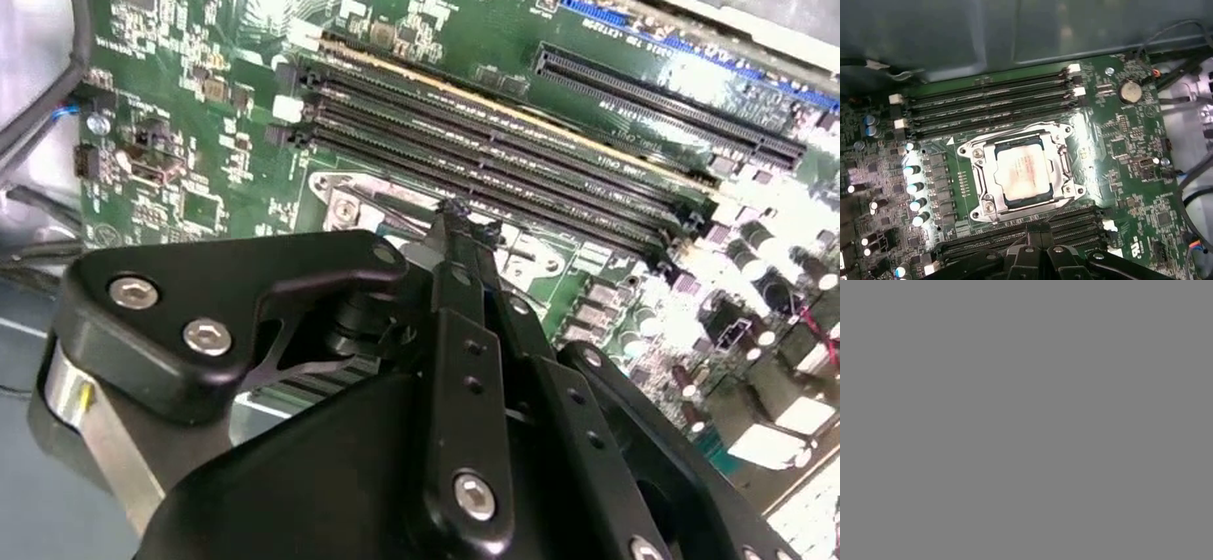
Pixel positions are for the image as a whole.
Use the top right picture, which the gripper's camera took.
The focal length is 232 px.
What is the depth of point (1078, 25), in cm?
15.6
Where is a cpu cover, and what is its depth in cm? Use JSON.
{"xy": [1057, 165], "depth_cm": 20.0}
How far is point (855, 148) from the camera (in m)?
0.189
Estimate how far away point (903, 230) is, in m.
0.190
